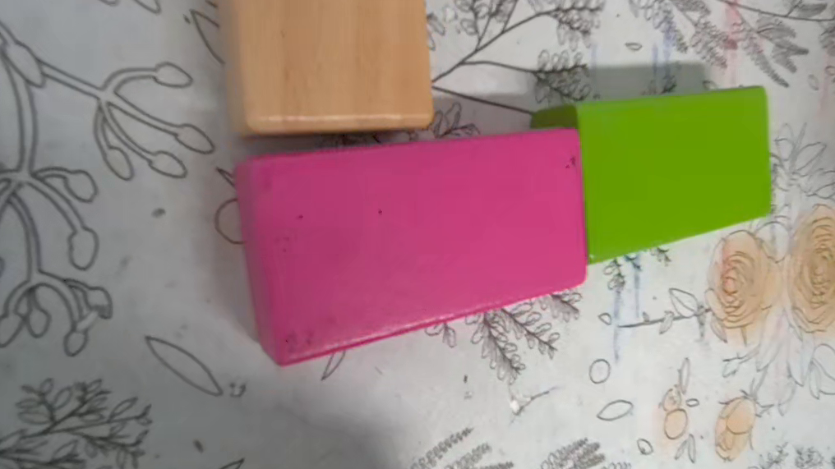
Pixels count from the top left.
### For my lab report, what is the width of the magenta-pink block located at (x=397, y=238) (centimetres)?
2.7 centimetres

### Pick the farther one: the magenta-pink block located at (x=397, y=238) or the green block located at (x=676, y=167).
the green block

